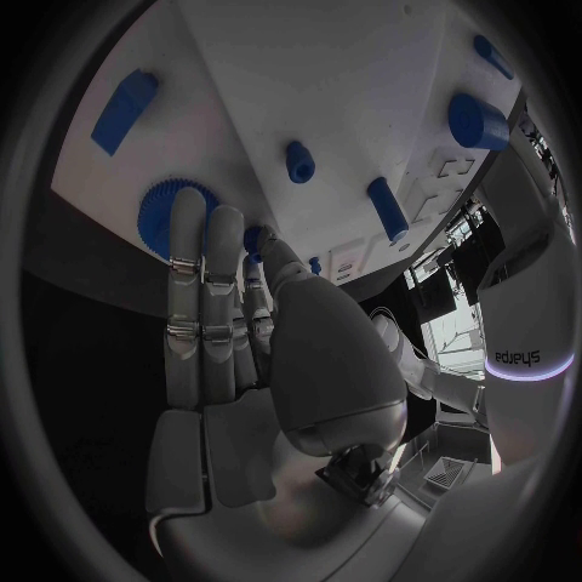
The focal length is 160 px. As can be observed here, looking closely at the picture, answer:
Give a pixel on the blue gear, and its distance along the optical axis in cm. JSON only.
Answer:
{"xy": [164, 212], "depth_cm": 7.7}

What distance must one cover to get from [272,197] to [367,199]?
0.08 m

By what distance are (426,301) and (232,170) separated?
184.3cm

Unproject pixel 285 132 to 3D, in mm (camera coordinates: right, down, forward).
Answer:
(-1, -59, 62)

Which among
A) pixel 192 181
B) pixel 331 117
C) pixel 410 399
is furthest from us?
pixel 410 399

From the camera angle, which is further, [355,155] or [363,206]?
[363,206]

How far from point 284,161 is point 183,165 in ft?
0.19

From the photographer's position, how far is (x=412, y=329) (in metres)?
1.29

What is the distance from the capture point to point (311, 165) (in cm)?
6.5

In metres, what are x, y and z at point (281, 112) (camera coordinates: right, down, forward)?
(-0.003, -0.062, 0.054)

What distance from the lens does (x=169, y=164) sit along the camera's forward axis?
65mm

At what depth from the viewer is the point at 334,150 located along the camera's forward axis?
7.5cm

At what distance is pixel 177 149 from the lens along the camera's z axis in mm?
61

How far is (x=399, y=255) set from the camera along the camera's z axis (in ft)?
0.93

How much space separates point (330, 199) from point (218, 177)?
0.08m

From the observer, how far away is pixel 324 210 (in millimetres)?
117

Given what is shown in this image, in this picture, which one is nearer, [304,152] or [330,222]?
[304,152]

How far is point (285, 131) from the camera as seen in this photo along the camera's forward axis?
0.06 metres
